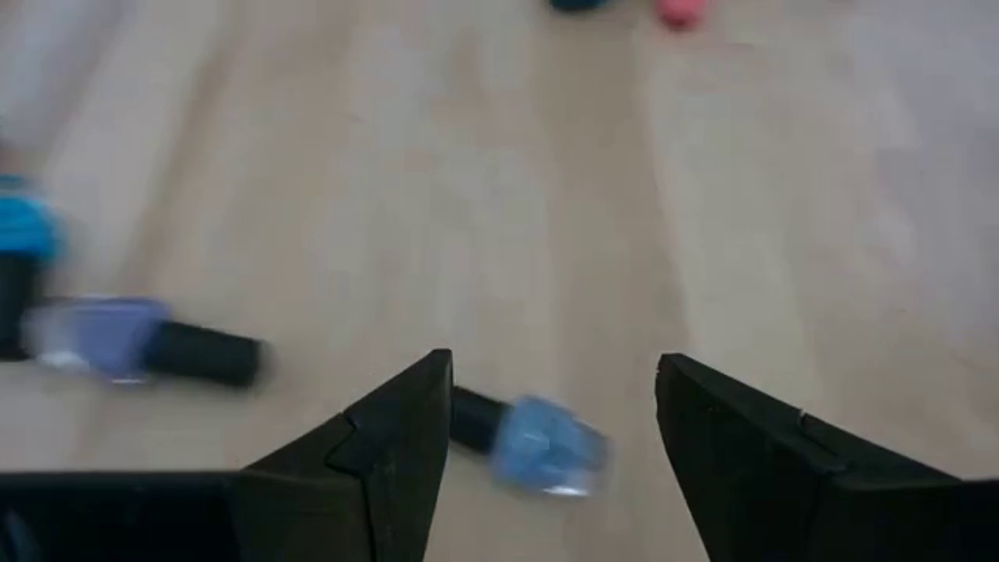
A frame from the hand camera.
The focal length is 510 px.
Seen from the wrist camera, the dark cap at 195,352 is offset from the fingertips by 4.0 inches to the left.
In camera coordinates, the dark cap at 195,352 has a depth of 5.8 inches.
The straight-line distance between the gripper tips and the blue nail polish bottle at 547,450 is 1.5 inches.
